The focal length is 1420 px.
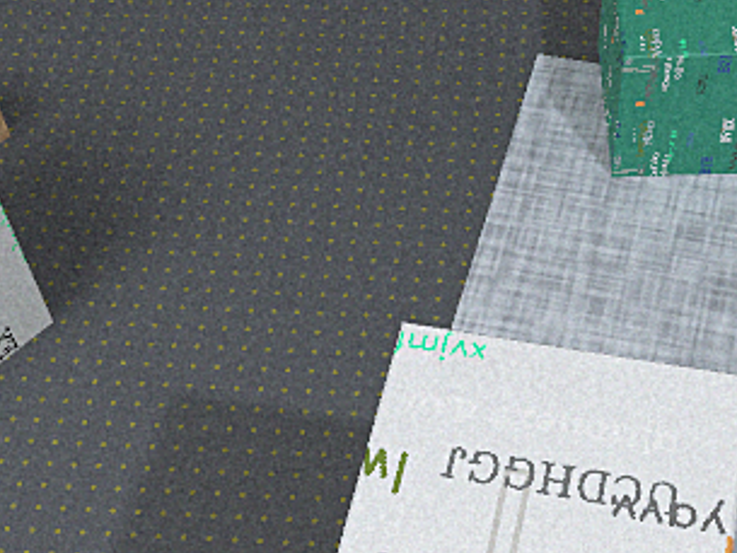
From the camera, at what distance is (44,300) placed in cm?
54.4

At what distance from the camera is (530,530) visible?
25.5cm

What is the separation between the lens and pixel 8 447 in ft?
1.655

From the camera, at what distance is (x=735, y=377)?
27.2 centimetres

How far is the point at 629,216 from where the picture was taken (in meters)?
0.548

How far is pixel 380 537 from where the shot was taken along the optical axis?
0.257 meters

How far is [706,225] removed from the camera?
0.542m

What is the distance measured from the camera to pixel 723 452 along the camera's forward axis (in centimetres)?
26.2
